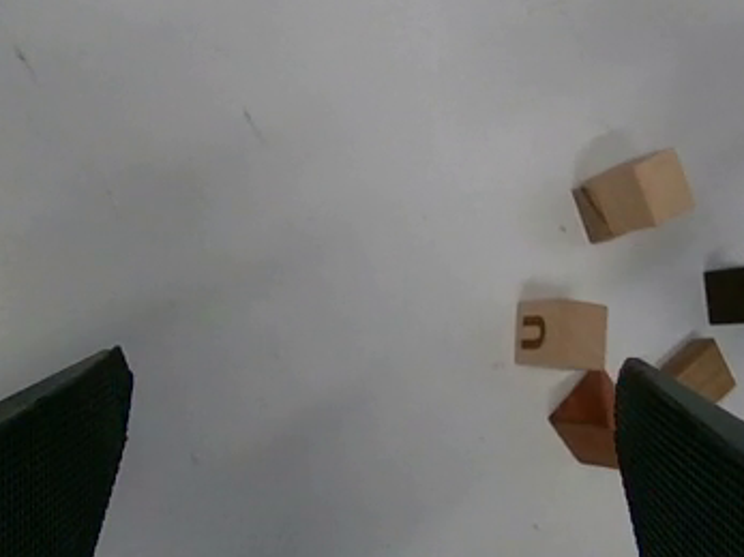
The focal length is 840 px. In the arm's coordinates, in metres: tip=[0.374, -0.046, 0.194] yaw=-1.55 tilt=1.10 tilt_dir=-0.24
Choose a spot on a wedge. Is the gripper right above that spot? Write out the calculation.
Wedge: pixel (584, 418)
Going straight down, the gripper lands at: (160, 385)
Offset right in the picture ~ 0.189 m
Offset up in the picture ~ -0.011 m
Picture right, in the arm's axes = (cos(yaw), sin(yaw)) = (cos(-1.55), sin(-1.55)) = (0.021, -1.000)
Picture up, in the arm's axes = (-sin(yaw), cos(yaw)) = (1.000, 0.021)
Move = offset right * picture right + offset up * picture up = 0.189 * (0.021, -1.000) + (-0.011) * (1.000, 0.021) = (-0.007, -0.189) m
Target = tip + move = (0.374, -0.046) + (-0.007, -0.189) = (0.367, -0.235) m
Distance to move = sqrt((-0.007)**2 + (-0.189)**2) = 0.189 m
Lined up (within 0.02 m)? 0.189 >= 0.02, so no
